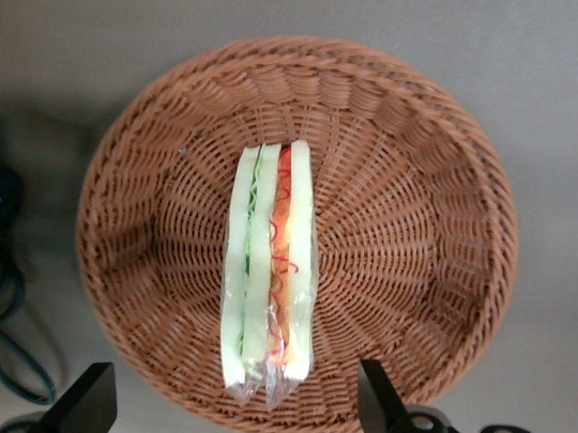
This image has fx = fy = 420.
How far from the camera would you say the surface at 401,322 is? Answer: 33.2 centimeters
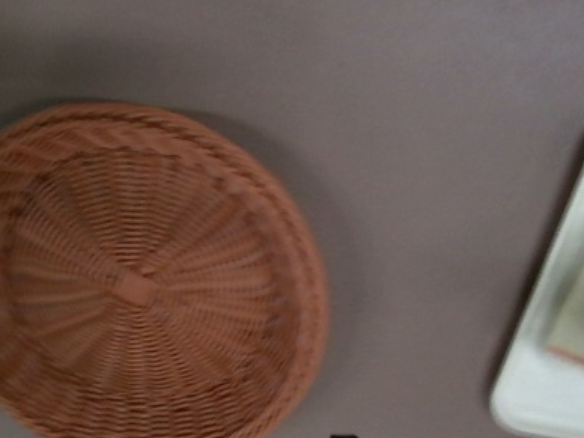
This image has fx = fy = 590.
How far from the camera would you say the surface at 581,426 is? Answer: 49.5 centimeters
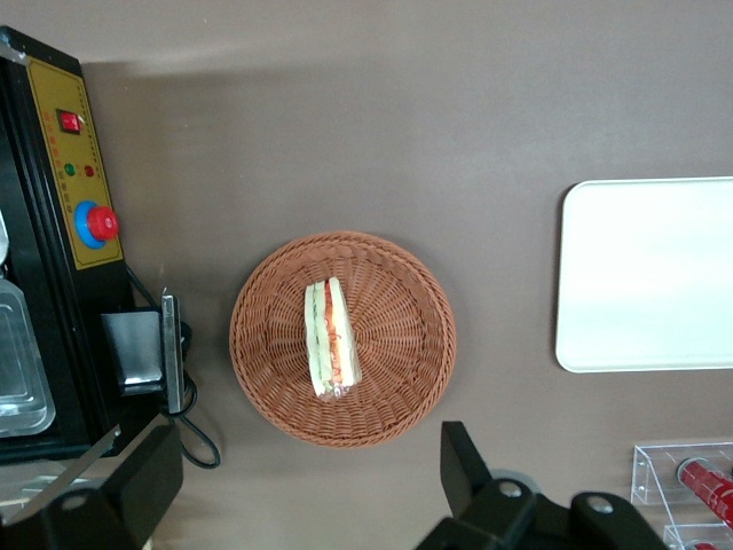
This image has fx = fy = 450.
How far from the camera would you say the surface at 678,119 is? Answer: 56.8 centimeters
